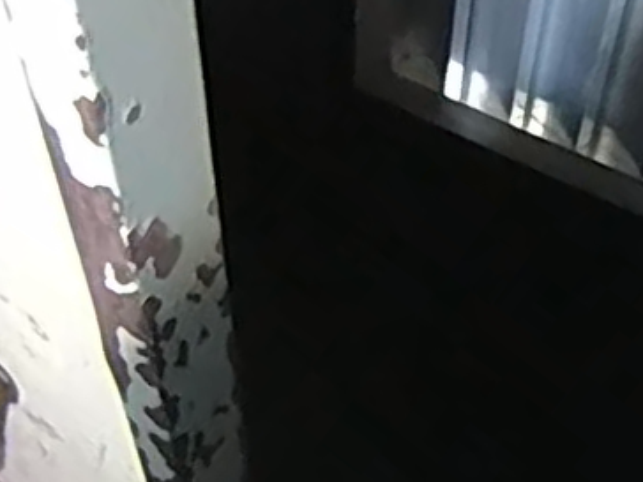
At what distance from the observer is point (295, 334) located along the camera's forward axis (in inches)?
79.97

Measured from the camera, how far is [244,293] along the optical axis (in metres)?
2.04

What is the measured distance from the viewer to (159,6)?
25.7 centimetres

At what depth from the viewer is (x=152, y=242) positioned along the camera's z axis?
0.30 metres

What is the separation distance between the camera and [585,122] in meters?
1.07

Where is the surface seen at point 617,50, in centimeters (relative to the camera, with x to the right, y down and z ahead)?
(28.7, -18.4, 99.0)

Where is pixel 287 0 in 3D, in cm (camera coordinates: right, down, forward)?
(-5.6, -40.1, 173.8)

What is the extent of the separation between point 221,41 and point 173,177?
1.53 metres

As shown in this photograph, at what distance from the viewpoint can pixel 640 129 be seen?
104.8cm

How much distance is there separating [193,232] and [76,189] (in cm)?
4.8

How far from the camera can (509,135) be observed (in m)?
1.14

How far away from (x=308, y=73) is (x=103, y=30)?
5.266 ft

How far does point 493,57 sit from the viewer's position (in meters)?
1.10

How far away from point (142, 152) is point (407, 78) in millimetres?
933

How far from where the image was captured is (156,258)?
311mm

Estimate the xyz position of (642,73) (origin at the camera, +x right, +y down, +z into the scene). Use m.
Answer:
(0.313, -0.163, 0.994)
